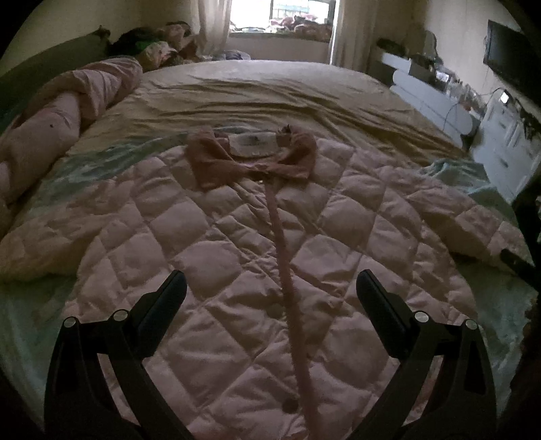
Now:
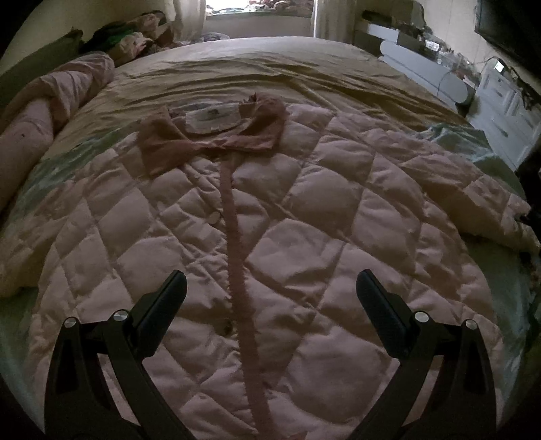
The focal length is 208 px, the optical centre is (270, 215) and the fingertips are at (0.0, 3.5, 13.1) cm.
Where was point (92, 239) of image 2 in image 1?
[145, 237]
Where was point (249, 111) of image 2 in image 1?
[286, 142]
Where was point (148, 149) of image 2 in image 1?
[199, 165]
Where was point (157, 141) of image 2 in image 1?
[207, 158]
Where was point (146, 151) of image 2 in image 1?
[196, 166]
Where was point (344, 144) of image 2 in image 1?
[362, 178]
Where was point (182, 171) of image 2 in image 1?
[232, 188]
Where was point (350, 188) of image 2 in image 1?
[367, 214]
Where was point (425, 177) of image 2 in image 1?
[424, 208]
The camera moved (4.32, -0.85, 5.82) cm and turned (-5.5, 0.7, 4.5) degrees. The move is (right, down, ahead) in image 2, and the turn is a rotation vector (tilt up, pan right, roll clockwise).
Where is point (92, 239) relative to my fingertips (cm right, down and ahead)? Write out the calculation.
Match in image 1: (145, 237)
Lens distortion: too large to triangulate
Depth by eye ≈ 16.6 cm
Right of the camera ≈ -19.7 cm
Down from the camera ≈ 2.7 cm
Offset = (right, down, depth) − fingertips = (-19.7, 2.7, 16.6) − (0.0, 3.5, 13.1) = (-19.7, -0.8, 3.5) cm
Between the fingers? no
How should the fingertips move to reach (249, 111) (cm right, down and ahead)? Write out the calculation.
Match in image 1: (286, 142)
Lens distortion: too large to triangulate
Depth by eye ≈ 29.3 cm
Right of the camera ≈ -3.2 cm
Down from the camera ≈ -16.0 cm
Offset = (right, down, depth) − fingertips = (-3.2, -16.0, 29.3) − (0.0, 3.5, 13.1) = (-3.2, -19.5, 16.2) cm
Between the fingers? no
